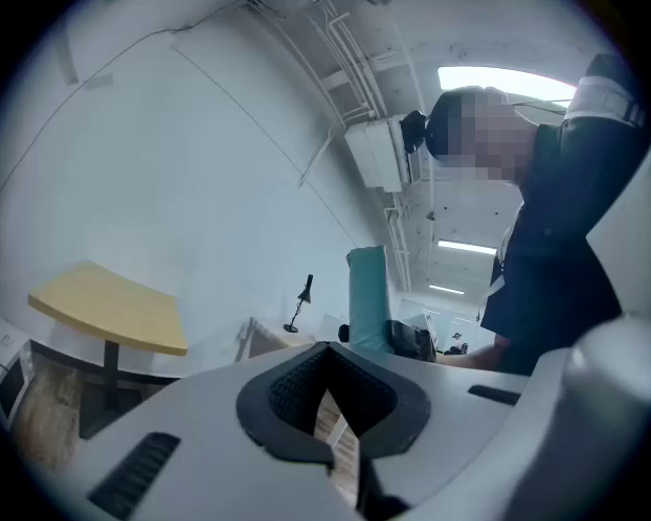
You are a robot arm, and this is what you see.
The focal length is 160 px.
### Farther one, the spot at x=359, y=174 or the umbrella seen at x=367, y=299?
The spot at x=359, y=174

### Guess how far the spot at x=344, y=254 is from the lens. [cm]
238.5cm

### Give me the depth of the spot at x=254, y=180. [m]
1.115m

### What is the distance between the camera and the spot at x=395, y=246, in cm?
330.0cm

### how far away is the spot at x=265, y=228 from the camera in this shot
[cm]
128.0cm

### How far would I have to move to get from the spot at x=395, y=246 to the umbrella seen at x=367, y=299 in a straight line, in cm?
343.6cm

